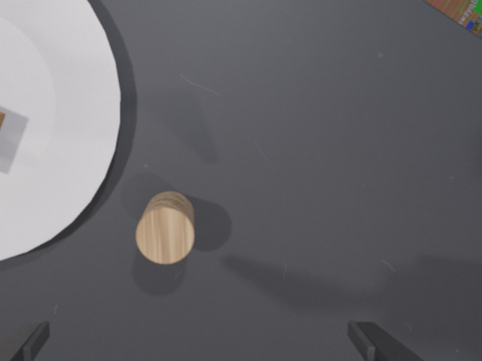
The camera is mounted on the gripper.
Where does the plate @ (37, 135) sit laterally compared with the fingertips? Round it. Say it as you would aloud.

Left by eleven centimetres.

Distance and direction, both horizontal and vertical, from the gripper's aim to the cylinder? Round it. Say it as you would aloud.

Left by two centimetres / up by one centimetre.

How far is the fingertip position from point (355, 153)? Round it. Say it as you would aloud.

Twenty-one centimetres.

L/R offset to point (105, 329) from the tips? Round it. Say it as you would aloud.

Left by seven centimetres.

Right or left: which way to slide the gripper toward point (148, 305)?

Left.

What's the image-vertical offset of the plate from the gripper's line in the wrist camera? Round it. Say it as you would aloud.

Up by six centimetres.

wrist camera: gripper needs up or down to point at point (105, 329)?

Down.

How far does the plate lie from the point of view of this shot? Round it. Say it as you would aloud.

Thirty-one centimetres.

